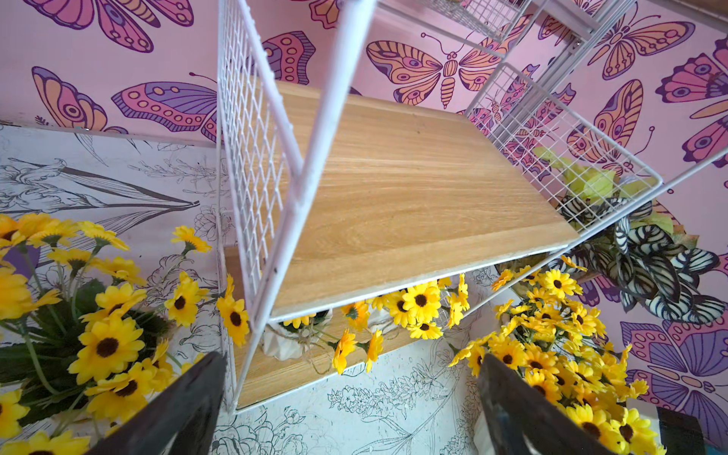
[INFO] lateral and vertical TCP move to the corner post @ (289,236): left: 1.6 centimeters, up: 5.6 centimeters
